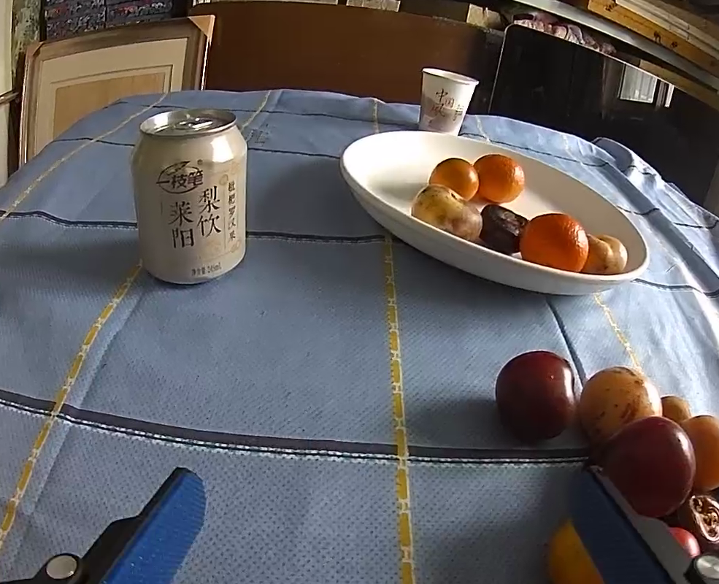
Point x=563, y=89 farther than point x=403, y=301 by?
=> Roughly 37.2 in
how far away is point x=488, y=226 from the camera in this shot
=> Roughly 11.8 in
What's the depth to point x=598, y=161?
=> Roughly 24.8 in
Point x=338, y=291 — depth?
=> Roughly 10.3 in
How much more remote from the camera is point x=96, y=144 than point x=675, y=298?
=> Roughly 3.6 in
